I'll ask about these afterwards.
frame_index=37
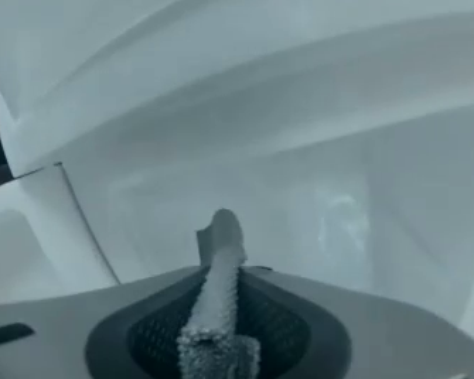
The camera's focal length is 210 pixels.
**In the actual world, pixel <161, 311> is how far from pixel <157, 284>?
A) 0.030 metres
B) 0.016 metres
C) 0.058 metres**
B)

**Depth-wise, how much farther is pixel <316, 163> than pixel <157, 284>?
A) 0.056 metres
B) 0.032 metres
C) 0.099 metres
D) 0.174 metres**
D)

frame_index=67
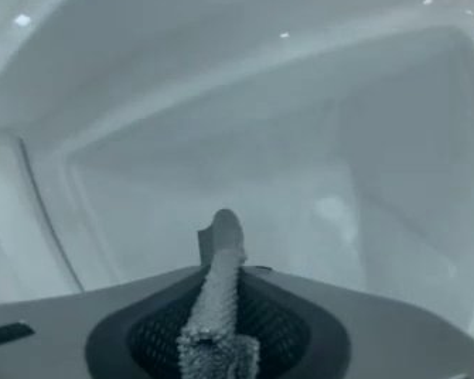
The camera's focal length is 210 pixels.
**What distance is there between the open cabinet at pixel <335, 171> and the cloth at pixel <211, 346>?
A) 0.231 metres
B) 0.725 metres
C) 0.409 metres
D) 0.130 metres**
A)

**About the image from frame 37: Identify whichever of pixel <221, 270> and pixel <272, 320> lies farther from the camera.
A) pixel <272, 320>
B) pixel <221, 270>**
B)

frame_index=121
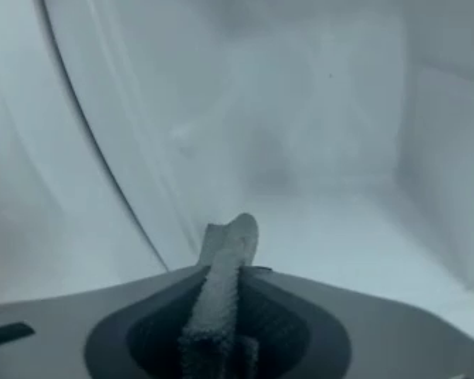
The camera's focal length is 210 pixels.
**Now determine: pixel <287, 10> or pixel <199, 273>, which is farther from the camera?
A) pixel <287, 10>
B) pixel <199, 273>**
A)

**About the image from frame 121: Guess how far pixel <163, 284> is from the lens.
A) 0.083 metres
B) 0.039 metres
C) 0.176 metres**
A)

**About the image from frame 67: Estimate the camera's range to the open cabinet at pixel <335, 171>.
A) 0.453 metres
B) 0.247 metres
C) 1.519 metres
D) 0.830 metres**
B)

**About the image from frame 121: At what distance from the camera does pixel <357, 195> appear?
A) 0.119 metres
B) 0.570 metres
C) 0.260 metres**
C)

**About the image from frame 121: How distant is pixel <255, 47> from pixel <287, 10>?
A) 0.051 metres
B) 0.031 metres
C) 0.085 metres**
A)

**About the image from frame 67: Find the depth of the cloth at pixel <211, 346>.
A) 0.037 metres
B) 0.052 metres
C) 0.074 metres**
C)

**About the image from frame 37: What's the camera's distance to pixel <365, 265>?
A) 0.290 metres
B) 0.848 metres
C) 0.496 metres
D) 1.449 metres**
A)

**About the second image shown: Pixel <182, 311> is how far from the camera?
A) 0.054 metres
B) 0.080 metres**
B)

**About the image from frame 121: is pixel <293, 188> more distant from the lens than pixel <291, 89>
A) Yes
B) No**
A)

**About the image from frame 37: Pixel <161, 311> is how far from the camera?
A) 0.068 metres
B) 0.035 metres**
A)

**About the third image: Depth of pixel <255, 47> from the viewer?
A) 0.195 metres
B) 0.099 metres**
A)

